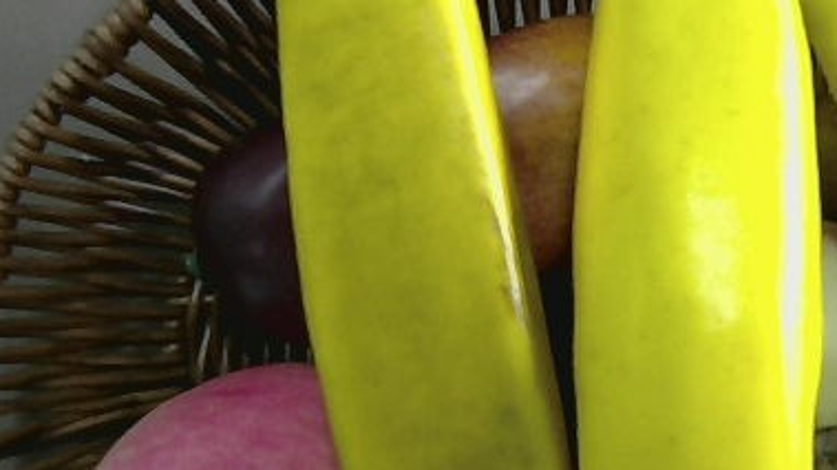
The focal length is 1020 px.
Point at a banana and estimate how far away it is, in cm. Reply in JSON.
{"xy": [433, 360], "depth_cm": 16.6}
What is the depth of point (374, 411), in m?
0.17
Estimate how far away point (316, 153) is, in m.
0.17
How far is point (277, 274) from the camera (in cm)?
21.2
